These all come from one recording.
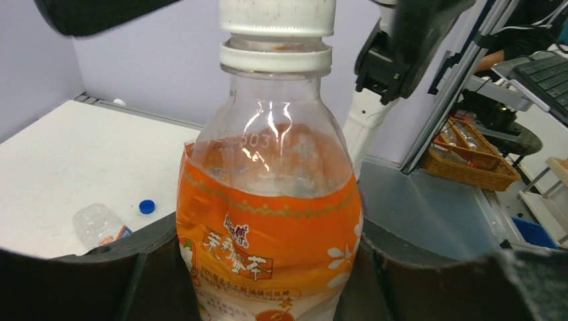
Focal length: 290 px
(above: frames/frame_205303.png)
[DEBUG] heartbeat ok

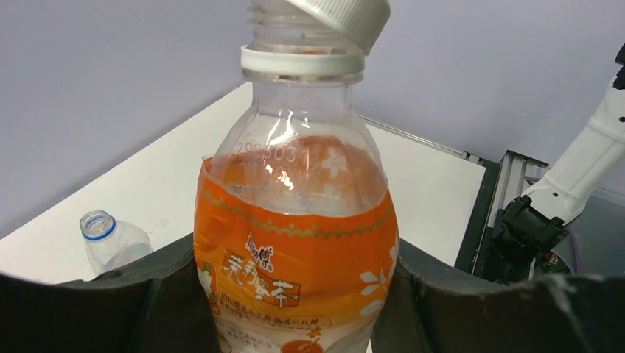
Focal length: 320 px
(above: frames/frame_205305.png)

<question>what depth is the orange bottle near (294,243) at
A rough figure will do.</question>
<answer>7 centimeters</answer>
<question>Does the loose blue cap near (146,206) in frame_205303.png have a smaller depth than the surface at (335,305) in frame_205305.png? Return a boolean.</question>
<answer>False</answer>
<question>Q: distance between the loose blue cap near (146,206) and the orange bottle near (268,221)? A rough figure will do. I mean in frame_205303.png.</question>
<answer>61 centimeters</answer>
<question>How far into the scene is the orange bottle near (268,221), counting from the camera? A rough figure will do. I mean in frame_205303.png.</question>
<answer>7 centimeters</answer>
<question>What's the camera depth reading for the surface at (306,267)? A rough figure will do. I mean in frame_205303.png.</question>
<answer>7 centimeters</answer>
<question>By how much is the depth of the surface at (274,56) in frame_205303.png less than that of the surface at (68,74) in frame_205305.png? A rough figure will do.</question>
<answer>48 centimeters</answer>
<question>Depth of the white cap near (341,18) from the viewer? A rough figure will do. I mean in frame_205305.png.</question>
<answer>7 centimeters</answer>
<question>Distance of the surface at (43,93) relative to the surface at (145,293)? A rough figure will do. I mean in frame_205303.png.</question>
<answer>94 centimeters</answer>
